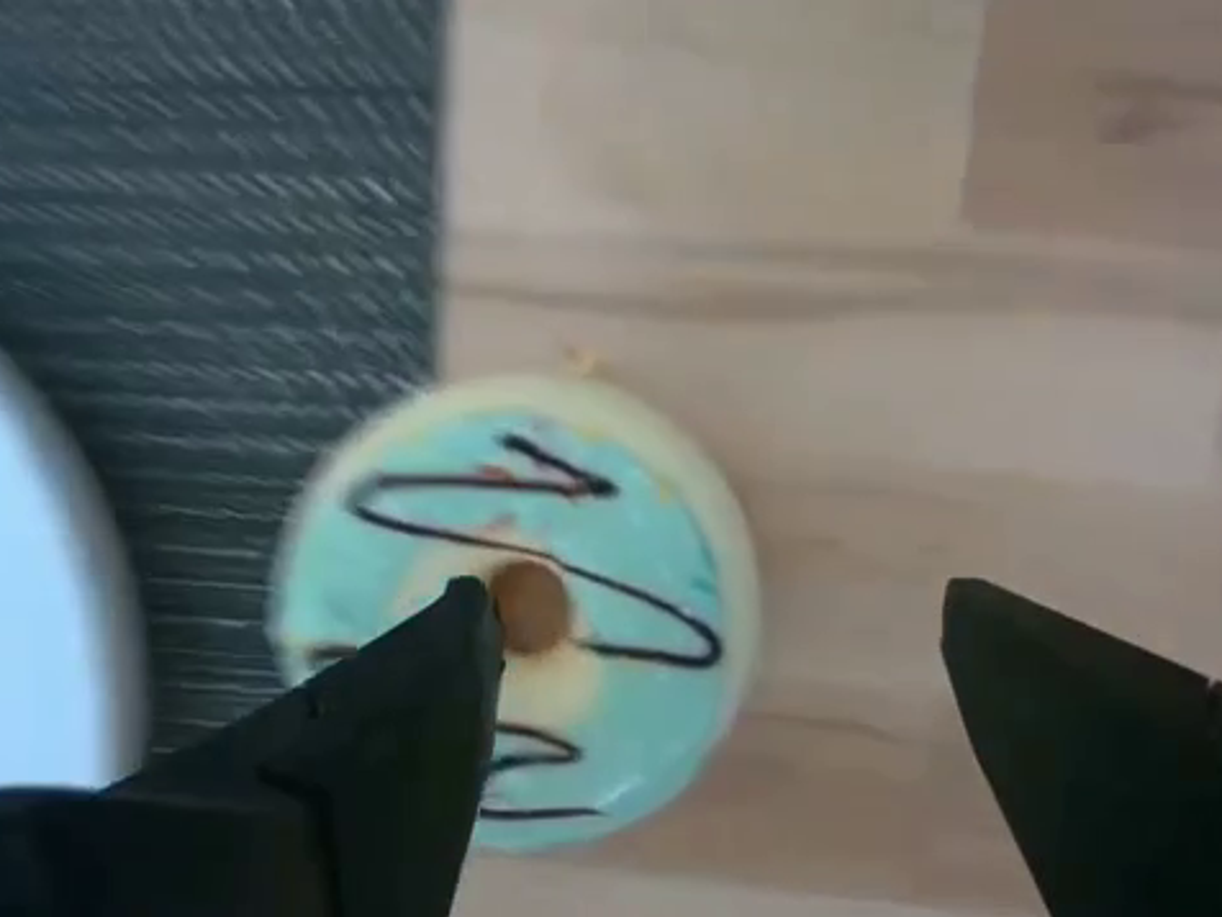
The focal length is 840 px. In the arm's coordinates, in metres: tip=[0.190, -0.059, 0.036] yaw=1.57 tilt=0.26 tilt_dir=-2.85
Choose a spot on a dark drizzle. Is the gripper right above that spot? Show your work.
Dark drizzle: pixel (578, 484)
Going straight down, the gripper lands at: (725, 573)
Gap right in the image: about -0.024 m
Gap up in the image: about 0.014 m
Image right, in the arm's axes = (cos(yaw), sin(yaw)) = (cos(1.57), sin(1.57)) = (0.001, 1.000)
Image up, in the arm's axes = (-sin(yaw), cos(yaw)) = (-1.000, 0.001)
Move = gap right * image right + gap up * image up = -0.024 * (0.001, 1.000) + 0.014 * (-1.000, 0.001) = (-0.014, -0.024) m
Target = tip + move = (0.190, -0.059) + (-0.014, -0.024) = (0.176, -0.083) m
Distance to move = sqrt((-0.014)^2 + (-0.024)^2) = 0.028 m
Lined up (within 0.02 m)? 0.028 >= 0.02, so no
